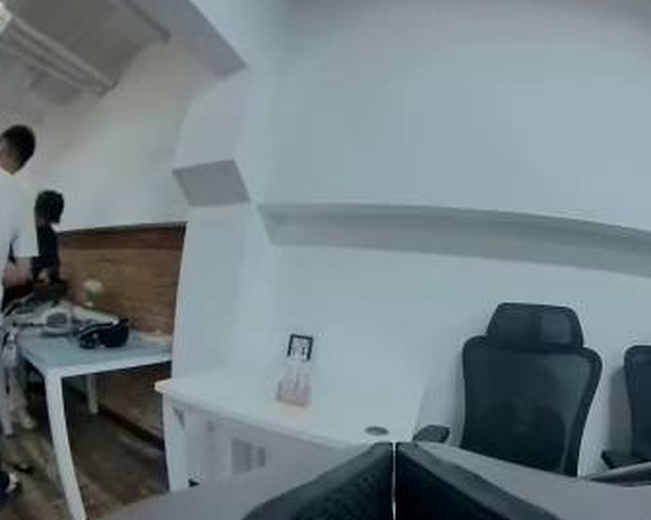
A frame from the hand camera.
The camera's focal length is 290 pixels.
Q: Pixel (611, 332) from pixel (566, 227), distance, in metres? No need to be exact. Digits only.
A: 0.48
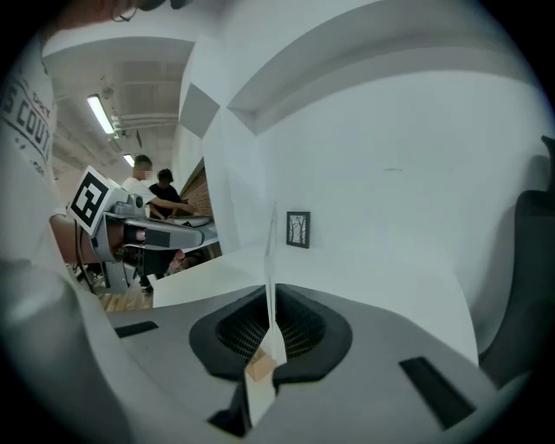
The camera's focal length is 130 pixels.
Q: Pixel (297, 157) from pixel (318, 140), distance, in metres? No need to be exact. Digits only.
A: 0.11
